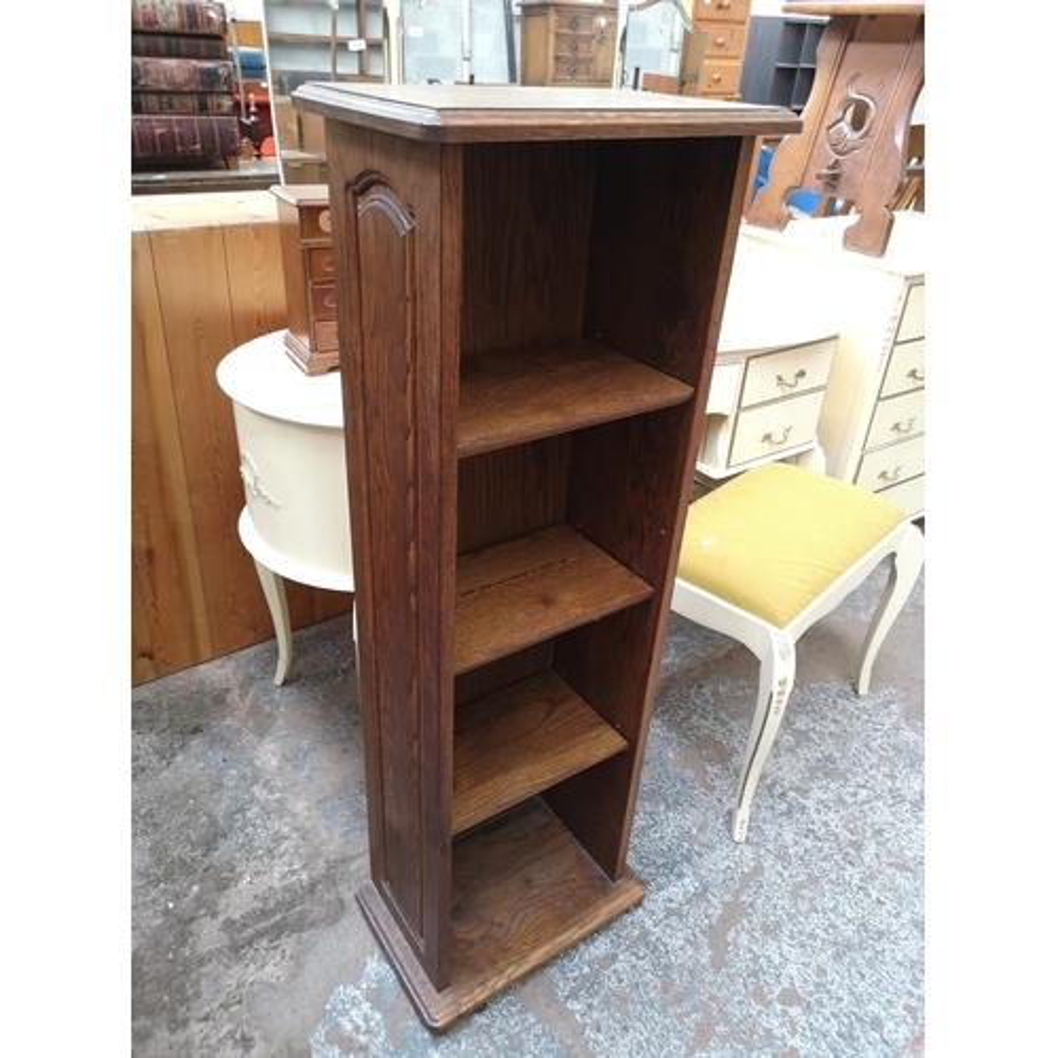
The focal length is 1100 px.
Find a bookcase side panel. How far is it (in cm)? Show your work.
Position in the image: (405, 504)
Edges: (386, 136), (436, 987)
Span in the image = sqrt((436 - 386)^2 + (987 - 136)^2) = 852 px
Real span: about 98.0 cm
Depth = focal length * real span / span in the image = 1100 * 98.0 / 852 = 126.5 cm
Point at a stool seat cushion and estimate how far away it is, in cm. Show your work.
Position in the image: (779, 538)
Edges: (680, 563), (900, 508)
Span in the image = sqrt((900 - 680)^2 + (563 - 508)^2) = 227 px
Real span: about 37.7 cm
Depth = focal length * real span / span in the image = 1100 * 37.7 / 227 = 182.7 cm
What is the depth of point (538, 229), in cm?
135.1
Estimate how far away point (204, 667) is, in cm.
215.9
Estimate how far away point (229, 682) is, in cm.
212.2
